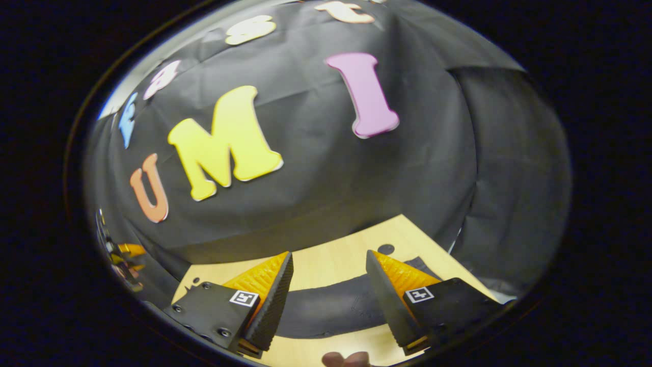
Let me know the depth of pixel (x=409, y=140). I need it in mm. A rough figure will do.
457 mm

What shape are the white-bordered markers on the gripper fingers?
Square

Find the distance between pixel (x=297, y=148) and the camera. I need it in mm. A rough figure will do.
425 mm

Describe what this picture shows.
A fisheye view from a gripper with two black and orange fingers shows a light wooden surface in front of a black backdrop decorated with colorful letters.

What's the camera depth reading for the point at (x=316, y=168)? I need it in mm. A rough figure will do.
450 mm

So how far away from us is pixel (x=210, y=214) in this picture? I need it in mm. A rough figure will do.
450 mm

